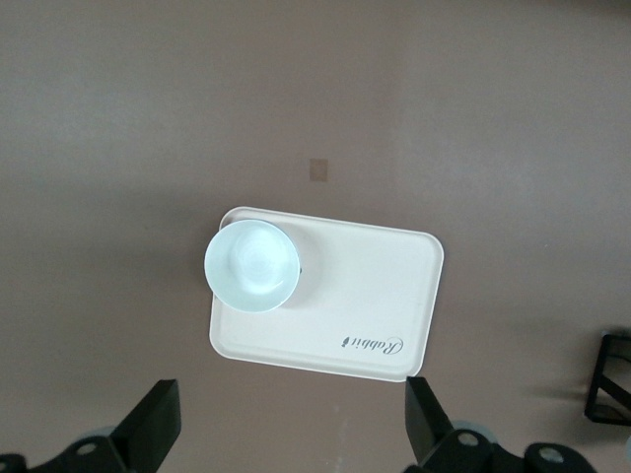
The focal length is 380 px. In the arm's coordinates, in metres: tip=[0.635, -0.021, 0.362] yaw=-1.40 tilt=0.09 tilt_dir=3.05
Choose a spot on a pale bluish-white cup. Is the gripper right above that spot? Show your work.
Pale bluish-white cup: at (253, 267)
Going straight down, the gripper lands at: (317, 239)
Gap right in the picture ≈ -0.087 m
Gap up in the picture ≈ -0.035 m
Picture right, in the arm's axes = (cos(yaw), sin(yaw)) = (cos(-1.40), sin(-1.40)) = (0.170, -0.985)
Picture up, in the arm's axes = (-sin(yaw), cos(yaw)) = (0.985, 0.170)
Move = gap right * picture right + gap up * picture up = -0.087 * (0.170, -0.985) + (-0.035) * (0.985, 0.170) = (-0.049, 0.080) m
Target = tip + move = (0.635, -0.021) + (-0.049, 0.080) = (0.586, 0.059) m
Distance to move = sqrt((-0.049)^2 + 0.080^2) = 0.094 m
Lined up (within 0.02 m)? 0.094 >= 0.02, so no
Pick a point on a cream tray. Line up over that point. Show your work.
Cream tray: at (393, 286)
Going straight down, the gripper lands at: (317, 239)
Gap right in the picture ≈ 0.105 m
Gap up in the picture ≈ -0.069 m
Picture right, in the arm's axes = (cos(yaw), sin(yaw)) = (cos(-1.40), sin(-1.40)) = (0.170, -0.985)
Picture up, in the arm's axes = (-sin(yaw), cos(yaw)) = (0.985, 0.170)
Move = gap right * picture right + gap up * picture up = 0.105 * (0.170, -0.985) + (-0.069) * (0.985, 0.170) = (-0.050, -0.115) m
Target = tip + move = (0.635, -0.021) + (-0.050, -0.115) = (0.585, -0.136) m
Distance to move = sqrt((-0.050)^2 + (-0.115)^2) = 0.125 m
Lined up before the move (within 0.02 m)? 0.125 >= 0.02, so no
